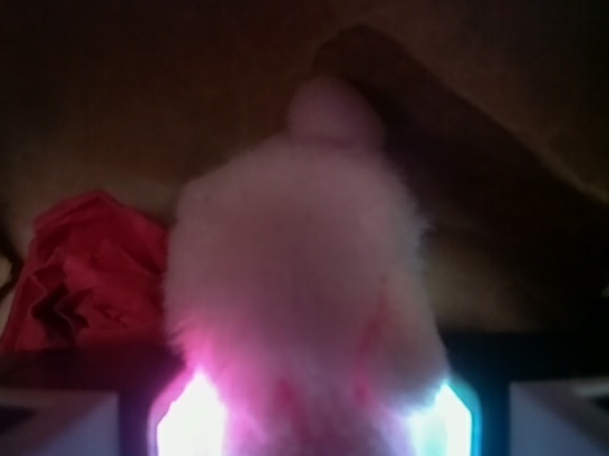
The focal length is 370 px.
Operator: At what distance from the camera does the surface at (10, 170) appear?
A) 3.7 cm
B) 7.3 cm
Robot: B)
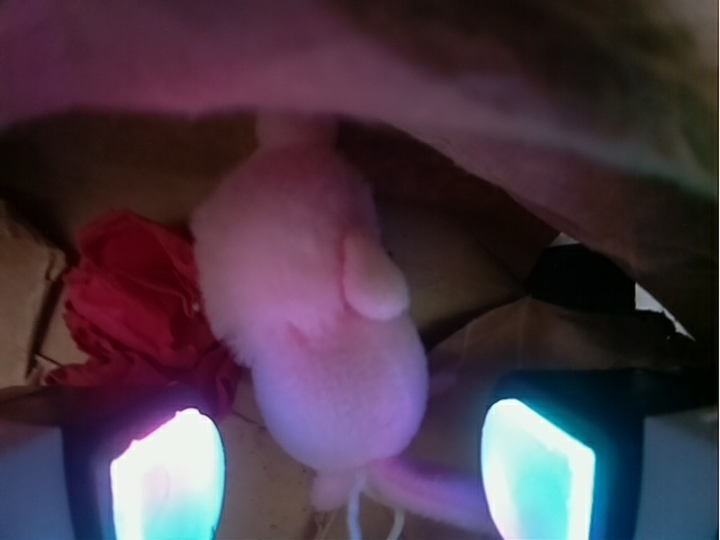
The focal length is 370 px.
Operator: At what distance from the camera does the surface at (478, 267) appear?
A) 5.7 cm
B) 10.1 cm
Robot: B)
